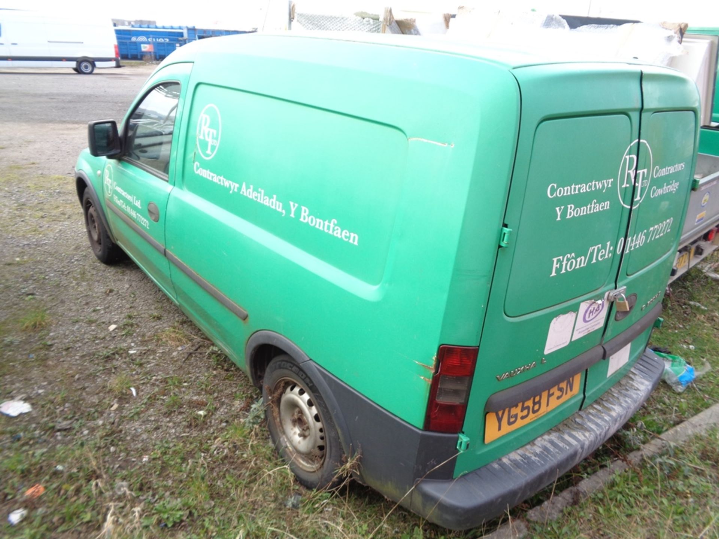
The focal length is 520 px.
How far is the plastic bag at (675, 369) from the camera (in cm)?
353.3
